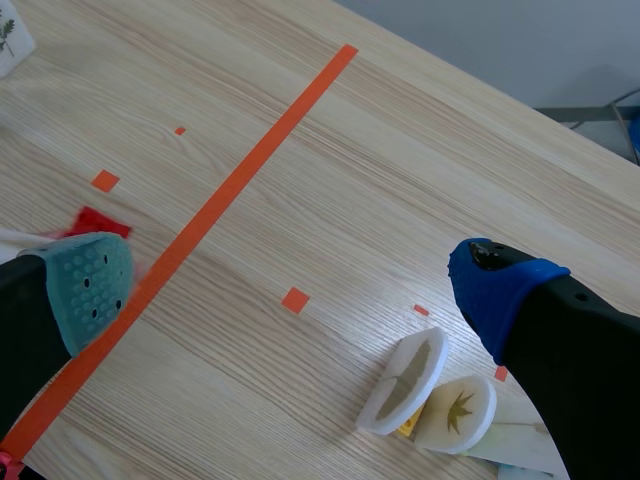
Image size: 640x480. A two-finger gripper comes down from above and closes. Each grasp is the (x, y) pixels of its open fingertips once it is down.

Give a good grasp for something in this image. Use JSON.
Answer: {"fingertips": [[385, 360], [443, 404]]}

